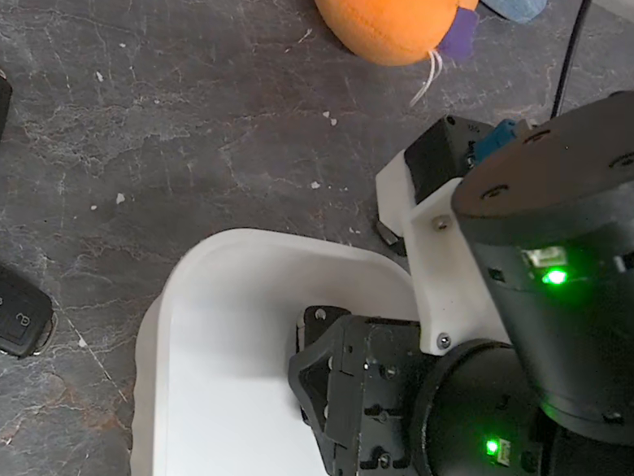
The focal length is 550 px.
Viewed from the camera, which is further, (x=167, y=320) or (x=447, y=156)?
(x=447, y=156)

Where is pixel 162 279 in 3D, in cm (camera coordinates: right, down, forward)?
(-8.5, 2.1, 28.9)

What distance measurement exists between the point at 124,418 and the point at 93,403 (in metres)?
0.018

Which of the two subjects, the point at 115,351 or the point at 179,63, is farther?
the point at 179,63

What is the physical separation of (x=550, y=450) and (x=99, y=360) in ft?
0.627

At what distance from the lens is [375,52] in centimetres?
39.0

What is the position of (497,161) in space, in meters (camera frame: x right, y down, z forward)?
(0.044, -0.018, 0.160)

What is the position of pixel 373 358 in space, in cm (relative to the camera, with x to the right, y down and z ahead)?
(1.9, 4.3, 21.5)

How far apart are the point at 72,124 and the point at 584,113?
23.5 centimetres

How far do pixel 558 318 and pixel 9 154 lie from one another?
0.813ft

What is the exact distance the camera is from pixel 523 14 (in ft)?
1.800

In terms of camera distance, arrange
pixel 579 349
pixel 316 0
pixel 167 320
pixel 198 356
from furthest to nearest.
pixel 316 0
pixel 198 356
pixel 167 320
pixel 579 349

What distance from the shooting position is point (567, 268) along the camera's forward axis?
0.426ft

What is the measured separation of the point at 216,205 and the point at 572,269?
0.226 m

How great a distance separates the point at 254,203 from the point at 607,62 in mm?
475

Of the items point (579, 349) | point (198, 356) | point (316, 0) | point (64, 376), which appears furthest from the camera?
point (316, 0)

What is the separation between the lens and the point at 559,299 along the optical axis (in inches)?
5.30

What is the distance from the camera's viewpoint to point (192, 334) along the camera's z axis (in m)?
0.286

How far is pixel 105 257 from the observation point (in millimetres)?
272

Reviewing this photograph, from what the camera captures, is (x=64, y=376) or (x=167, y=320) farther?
(x=64, y=376)

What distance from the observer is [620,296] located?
5.05 inches

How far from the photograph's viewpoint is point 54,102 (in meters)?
0.279

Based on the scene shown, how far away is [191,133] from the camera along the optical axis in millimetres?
327
